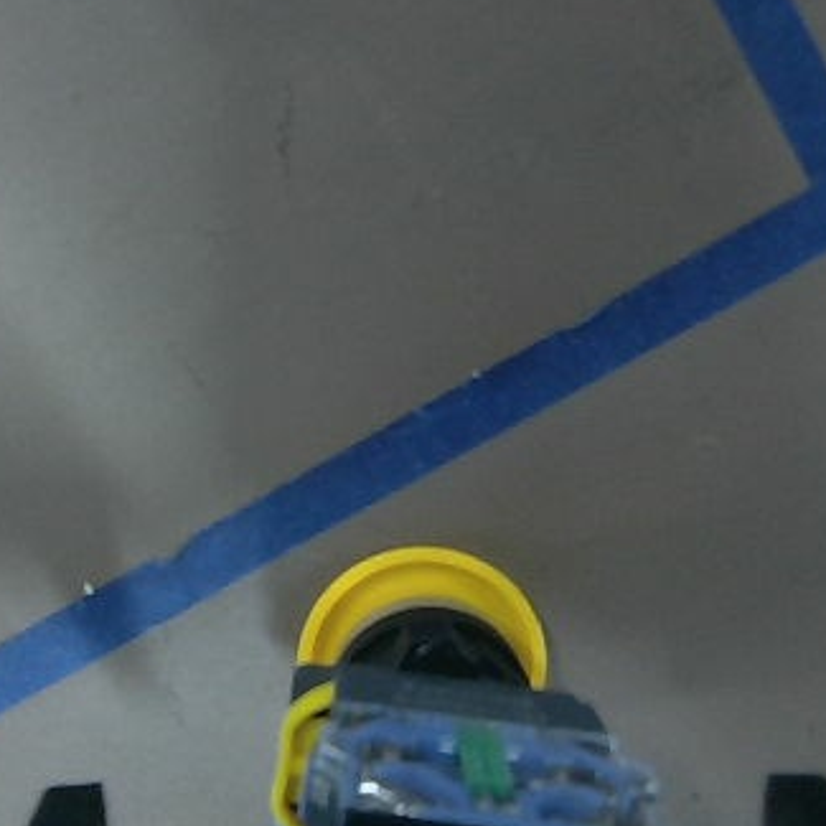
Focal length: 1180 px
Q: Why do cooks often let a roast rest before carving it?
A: Resting helps the meat hold on to its juices when it is cut.
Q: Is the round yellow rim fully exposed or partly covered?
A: Partly covered
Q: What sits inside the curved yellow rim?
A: A black, rounded part sits inside the yellow rim.
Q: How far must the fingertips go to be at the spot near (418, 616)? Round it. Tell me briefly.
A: 1 inch in a straight line.
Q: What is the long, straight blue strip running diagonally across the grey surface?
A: Blue tape
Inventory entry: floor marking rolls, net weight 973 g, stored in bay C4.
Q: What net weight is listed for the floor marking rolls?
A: 973 g
